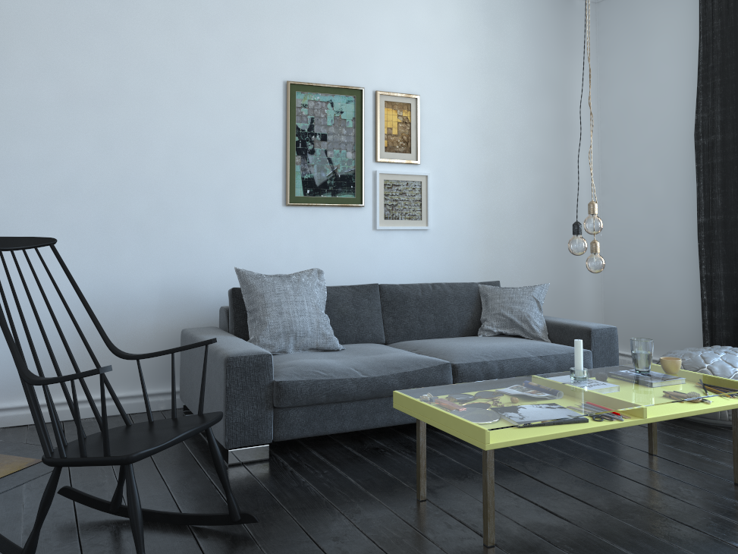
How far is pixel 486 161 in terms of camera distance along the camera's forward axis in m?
4.98

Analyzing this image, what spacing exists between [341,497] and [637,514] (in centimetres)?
109

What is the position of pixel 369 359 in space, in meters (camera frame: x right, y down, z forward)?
(0.00, 0.42, 3.51)

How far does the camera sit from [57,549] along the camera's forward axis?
2.25m

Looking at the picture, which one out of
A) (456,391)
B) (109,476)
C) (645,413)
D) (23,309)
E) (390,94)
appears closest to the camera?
(645,413)

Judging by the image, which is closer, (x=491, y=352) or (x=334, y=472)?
(x=334, y=472)

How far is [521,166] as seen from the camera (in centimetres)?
512

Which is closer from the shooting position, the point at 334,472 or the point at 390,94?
the point at 334,472

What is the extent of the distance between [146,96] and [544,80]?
308 cm

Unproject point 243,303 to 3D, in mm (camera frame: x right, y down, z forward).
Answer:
(-706, 149, 3801)

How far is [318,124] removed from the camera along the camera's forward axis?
4356 mm

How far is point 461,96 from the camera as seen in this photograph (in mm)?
4851

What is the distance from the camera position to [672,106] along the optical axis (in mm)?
4836

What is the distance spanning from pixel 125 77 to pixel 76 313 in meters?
1.38

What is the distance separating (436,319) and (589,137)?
2.28 metres

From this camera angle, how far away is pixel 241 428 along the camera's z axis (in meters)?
3.04

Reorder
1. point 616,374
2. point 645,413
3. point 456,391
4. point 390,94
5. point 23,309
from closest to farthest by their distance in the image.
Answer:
point 645,413 → point 23,309 → point 390,94 → point 616,374 → point 456,391

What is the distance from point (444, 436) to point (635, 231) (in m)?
2.67

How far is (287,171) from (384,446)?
6.10ft

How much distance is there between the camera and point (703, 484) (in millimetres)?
2842

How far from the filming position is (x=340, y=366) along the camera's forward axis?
3.34 metres

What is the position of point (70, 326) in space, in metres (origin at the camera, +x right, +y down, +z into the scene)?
(-1.66, 0.27, 3.76)
